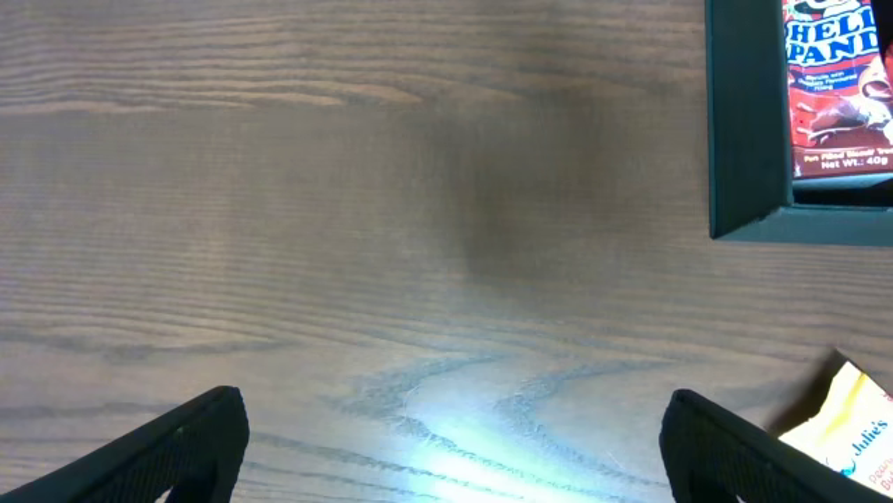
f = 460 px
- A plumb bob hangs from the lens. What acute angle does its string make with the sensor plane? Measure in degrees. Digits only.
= 78
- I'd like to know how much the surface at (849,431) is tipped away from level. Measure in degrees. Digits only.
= 7
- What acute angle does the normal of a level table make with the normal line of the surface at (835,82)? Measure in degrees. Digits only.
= 15
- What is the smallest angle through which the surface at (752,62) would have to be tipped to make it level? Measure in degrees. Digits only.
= 89
